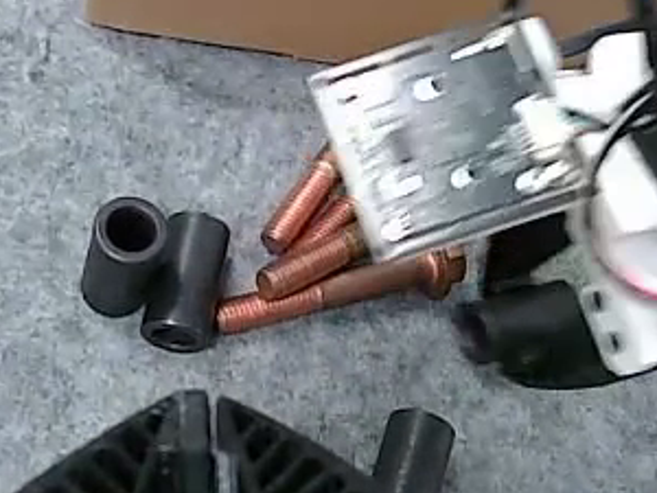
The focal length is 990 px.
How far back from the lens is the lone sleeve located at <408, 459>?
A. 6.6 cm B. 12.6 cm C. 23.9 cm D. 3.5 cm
C. 23.9 cm
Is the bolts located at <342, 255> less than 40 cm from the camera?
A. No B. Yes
B. Yes
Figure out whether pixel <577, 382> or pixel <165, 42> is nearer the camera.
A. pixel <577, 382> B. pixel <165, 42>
A. pixel <577, 382>
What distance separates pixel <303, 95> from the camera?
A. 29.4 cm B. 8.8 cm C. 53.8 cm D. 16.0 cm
A. 29.4 cm
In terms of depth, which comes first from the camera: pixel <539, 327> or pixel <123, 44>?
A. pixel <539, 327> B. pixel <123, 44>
A. pixel <539, 327>
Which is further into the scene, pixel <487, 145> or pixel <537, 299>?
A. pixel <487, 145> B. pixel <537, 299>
B. pixel <537, 299>
